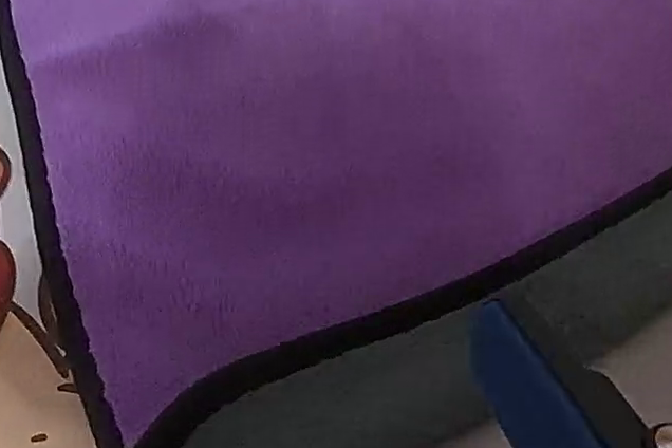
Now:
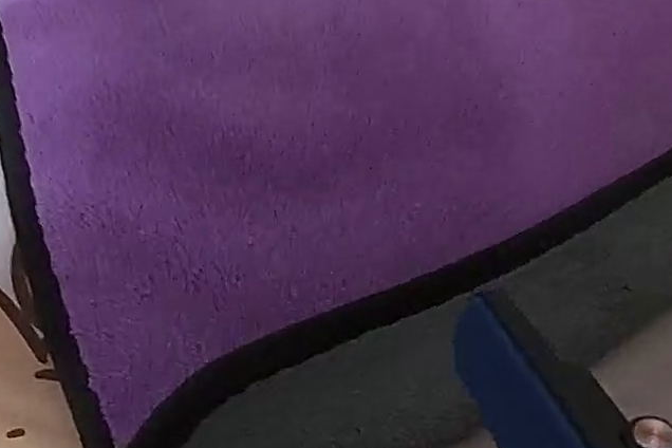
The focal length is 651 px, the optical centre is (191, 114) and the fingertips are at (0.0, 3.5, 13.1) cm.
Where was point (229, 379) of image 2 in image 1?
[224, 391]
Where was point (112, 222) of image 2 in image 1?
[126, 255]
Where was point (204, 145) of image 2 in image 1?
[208, 188]
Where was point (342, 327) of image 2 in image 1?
[325, 346]
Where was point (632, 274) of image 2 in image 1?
[591, 307]
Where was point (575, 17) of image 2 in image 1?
[548, 71]
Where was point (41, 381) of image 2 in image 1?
[63, 394]
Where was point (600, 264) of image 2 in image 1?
[563, 295]
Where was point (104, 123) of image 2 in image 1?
[119, 170]
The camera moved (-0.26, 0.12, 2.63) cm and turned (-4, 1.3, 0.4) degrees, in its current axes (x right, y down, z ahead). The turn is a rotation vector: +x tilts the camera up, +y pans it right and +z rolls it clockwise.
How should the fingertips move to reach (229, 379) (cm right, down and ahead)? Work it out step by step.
Same point in image 1: (224, 391)
Lens distortion: too large to triangulate
Depth: about 13.1 cm
Right of the camera: about 0.8 cm
Down from the camera: about 5.7 cm
From the fingertips = (right, down, depth) - fingertips = (0.8, 5.7, 13.1) - (0.0, 3.5, 13.1) = (0.8, 2.2, 0.0) cm
Is that point where the fingertips would close? no
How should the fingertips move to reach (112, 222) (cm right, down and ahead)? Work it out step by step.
Same point in image 1: (126, 255)
Lens distortion: too large to triangulate
Depth: about 16.5 cm
Right of the camera = (x - centre x) * depth / focal length = (112 - 191) * 16.5 / 651 = -2.0 cm
Down from the camera = (y - centre y) * depth / focal length = (222 - 114) * 16.5 / 651 = 2.7 cm
From the fingertips = (right, down, depth) - fingertips = (-2.0, 2.7, 16.5) - (0.0, 3.5, 13.1) = (-2.0, -0.8, 3.4) cm
Is that point where the fingertips would close? no
